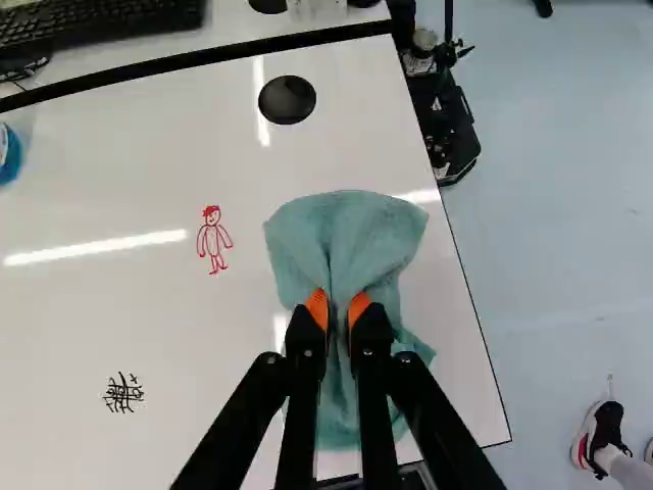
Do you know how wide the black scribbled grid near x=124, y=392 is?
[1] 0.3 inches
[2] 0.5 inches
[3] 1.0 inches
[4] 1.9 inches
[4]
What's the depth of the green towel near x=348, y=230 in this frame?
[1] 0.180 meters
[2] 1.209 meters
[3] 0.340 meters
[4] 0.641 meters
[1]
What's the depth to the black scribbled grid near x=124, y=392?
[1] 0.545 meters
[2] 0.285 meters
[2]
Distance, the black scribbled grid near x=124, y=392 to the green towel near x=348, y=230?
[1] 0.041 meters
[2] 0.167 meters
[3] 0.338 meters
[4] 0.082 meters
[3]
